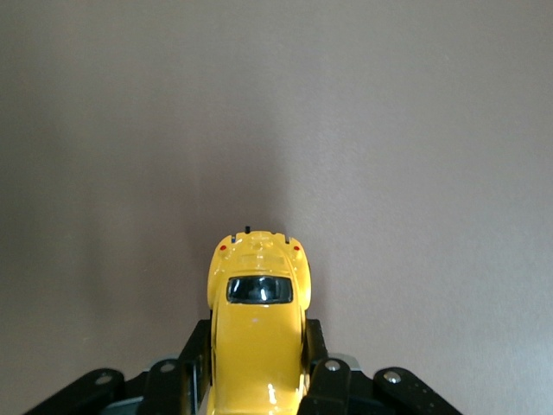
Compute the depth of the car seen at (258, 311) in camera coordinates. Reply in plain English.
The car seen at (258, 311) sits 5.1 inches from the camera.
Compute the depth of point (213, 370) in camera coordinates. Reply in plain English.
Point (213, 370) sits 5.1 inches from the camera.
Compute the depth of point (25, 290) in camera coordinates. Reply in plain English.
Point (25, 290) sits 7.2 inches from the camera.
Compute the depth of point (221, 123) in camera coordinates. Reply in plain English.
Point (221, 123) sits 7.0 inches from the camera.
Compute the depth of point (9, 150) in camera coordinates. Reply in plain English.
Point (9, 150) sits 6.9 inches from the camera.
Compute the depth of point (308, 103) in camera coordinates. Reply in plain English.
Point (308, 103) sits 7.1 inches from the camera.
